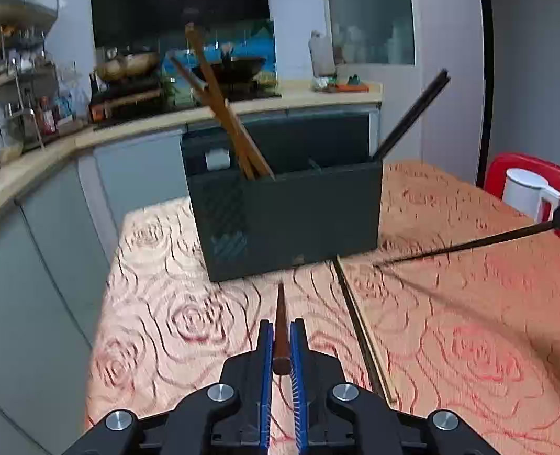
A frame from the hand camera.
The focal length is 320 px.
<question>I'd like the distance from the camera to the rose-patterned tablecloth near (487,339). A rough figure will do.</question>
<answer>25 cm</answer>
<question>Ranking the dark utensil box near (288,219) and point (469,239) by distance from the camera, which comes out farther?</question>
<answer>Point (469,239)</answer>
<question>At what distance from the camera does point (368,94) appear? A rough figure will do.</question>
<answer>118 cm</answer>
